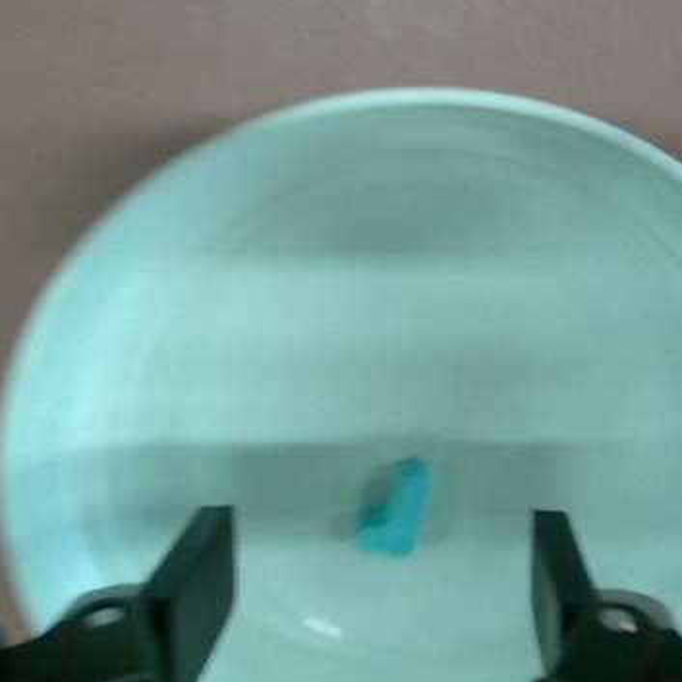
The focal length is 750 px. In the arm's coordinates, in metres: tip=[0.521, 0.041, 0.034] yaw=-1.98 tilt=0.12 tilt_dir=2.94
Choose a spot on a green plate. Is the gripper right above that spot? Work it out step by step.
Green plate: at (201, 312)
Where the gripper would land: (392, 473)
Offset right in the picture ≈ -0.045 m
Offset up in the picture ≈ 0.045 m
Picture right, in the arm's axes = (cos(yaw), sin(yaw)) = (cos(-1.98), sin(-1.98)) = (-0.398, -0.917)
Picture up, in the arm's axes = (-sin(yaw), cos(yaw)) = (0.917, -0.398)
Move = offset right × picture right + offset up × picture up = -0.045 × (-0.398, -0.917) + 0.045 × (0.917, -0.398) = (0.059, 0.023) m
Target = tip + move = (0.521, 0.041) + (0.059, 0.023) = (0.580, 0.064) m
Length of the move = √(0.059² + 0.023²) = 0.063 m
Lined up (within 0.02 m)? 0.063 ≥ 0.02, so no
